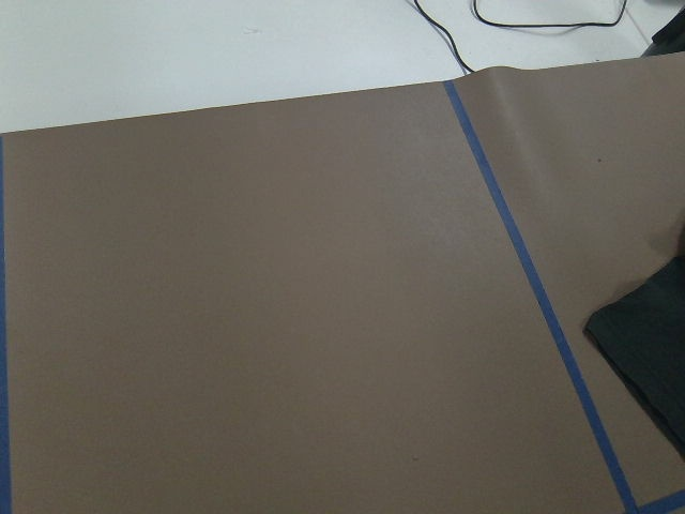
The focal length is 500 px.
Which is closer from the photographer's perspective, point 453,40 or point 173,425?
point 173,425

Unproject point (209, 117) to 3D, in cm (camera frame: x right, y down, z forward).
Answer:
(-11.7, -12.5, 43.5)

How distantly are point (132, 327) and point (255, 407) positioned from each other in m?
0.105

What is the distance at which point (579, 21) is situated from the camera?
721 mm

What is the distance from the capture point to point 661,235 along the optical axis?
0.454 metres

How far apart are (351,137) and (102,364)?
27.3 cm

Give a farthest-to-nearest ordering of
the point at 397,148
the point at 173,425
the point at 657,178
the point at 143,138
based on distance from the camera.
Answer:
the point at 657,178
the point at 397,148
the point at 143,138
the point at 173,425

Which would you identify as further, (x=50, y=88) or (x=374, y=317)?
(x=50, y=88)

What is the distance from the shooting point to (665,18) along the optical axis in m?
0.752

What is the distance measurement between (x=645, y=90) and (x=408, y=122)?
273 mm

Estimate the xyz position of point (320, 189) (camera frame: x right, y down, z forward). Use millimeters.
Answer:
(-19, -60, 422)

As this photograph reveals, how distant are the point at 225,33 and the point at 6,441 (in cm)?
49.6

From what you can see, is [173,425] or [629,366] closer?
[173,425]

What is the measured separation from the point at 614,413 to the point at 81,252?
1.383 feet

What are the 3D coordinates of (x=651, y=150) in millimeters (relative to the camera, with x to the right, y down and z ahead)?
(307, -109, 494)

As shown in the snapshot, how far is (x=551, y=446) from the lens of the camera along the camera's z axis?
0.363m

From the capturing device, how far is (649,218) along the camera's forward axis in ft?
1.506

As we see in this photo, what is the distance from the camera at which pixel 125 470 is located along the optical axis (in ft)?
1.049

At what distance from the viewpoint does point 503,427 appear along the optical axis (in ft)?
1.194

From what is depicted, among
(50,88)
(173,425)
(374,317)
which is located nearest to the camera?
(173,425)

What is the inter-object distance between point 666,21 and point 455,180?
22.59 inches

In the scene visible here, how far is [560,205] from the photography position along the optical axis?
0.451 m

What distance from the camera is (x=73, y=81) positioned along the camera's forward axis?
21.58 inches
